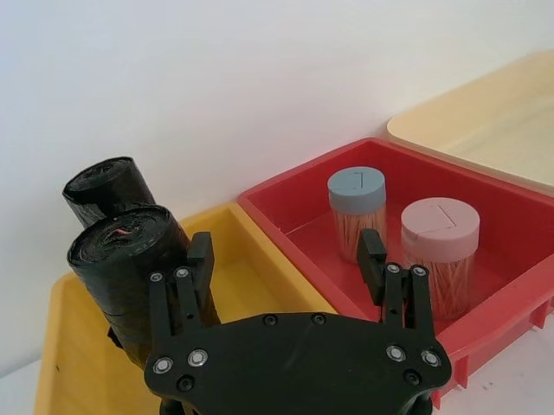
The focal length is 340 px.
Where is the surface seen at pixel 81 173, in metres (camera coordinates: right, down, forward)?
(-0.139, -0.025, 0.241)

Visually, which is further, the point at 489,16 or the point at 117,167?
the point at 489,16

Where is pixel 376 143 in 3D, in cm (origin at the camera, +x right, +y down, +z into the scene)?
(11.6, -7.6, 39.3)

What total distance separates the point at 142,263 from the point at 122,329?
0.130 ft

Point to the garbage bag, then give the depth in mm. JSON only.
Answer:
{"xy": [122, 269], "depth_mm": 141}

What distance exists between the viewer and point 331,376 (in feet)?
0.322

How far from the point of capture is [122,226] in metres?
0.163

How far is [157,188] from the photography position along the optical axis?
0.321 metres

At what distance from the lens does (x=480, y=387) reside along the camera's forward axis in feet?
0.746

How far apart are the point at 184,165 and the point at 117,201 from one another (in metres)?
0.106

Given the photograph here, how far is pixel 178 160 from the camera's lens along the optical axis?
31.9 cm

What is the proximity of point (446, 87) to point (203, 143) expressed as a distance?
35.1cm

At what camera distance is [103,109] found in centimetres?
28.0

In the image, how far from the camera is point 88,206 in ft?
0.713

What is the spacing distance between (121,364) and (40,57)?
0.256 metres

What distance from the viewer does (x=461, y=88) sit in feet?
1.580

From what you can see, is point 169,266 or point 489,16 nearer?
point 169,266

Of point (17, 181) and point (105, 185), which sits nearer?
point (105, 185)
